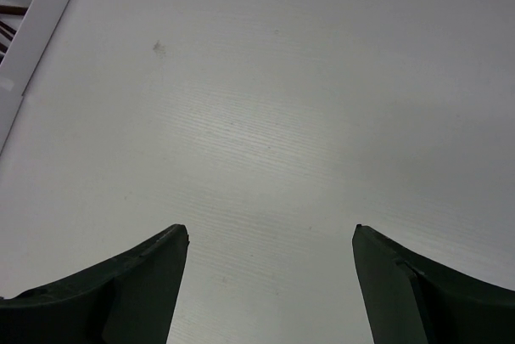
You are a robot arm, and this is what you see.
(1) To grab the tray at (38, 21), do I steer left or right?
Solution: Left, as far as I can tell.
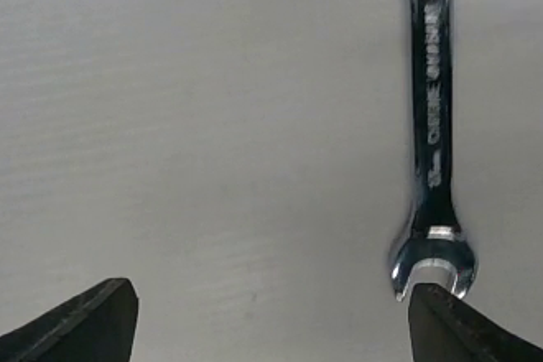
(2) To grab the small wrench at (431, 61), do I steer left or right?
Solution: Right, as far as I can tell.
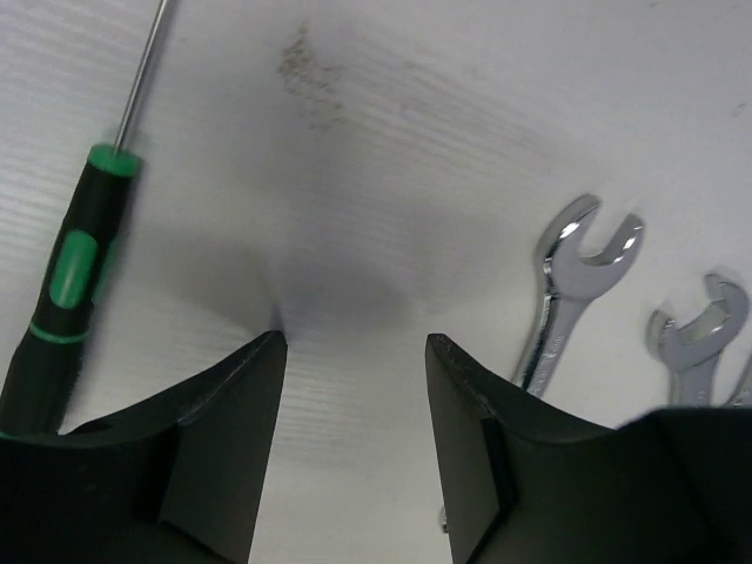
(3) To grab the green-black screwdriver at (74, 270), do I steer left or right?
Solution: Left, as far as I can tell.
